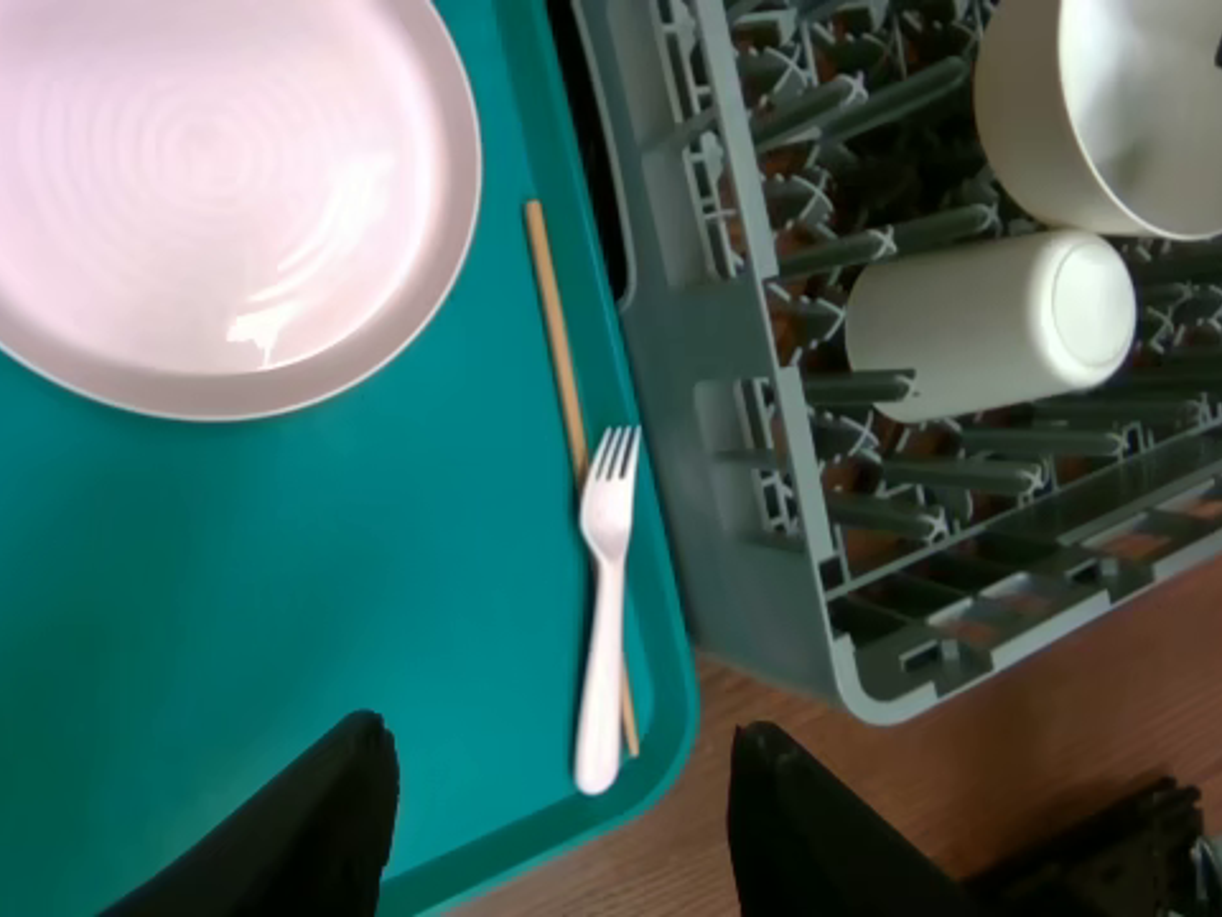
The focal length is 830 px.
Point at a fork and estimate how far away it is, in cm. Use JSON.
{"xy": [609, 480], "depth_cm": 33.8}
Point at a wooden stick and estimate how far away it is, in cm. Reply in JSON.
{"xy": [530, 207], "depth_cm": 33.1}
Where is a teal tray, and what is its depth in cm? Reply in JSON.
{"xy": [90, 597], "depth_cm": 28.4}
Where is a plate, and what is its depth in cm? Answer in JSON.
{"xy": [182, 174], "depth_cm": 28.3}
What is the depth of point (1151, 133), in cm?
30.3
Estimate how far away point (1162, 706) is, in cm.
50.5
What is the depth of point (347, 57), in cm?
30.0
